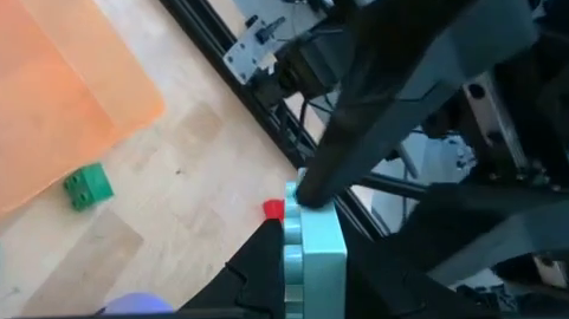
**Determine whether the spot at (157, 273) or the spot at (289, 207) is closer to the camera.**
spot at (289, 207)

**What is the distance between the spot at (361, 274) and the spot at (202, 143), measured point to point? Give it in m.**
0.424

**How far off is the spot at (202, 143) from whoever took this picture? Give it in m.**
0.478

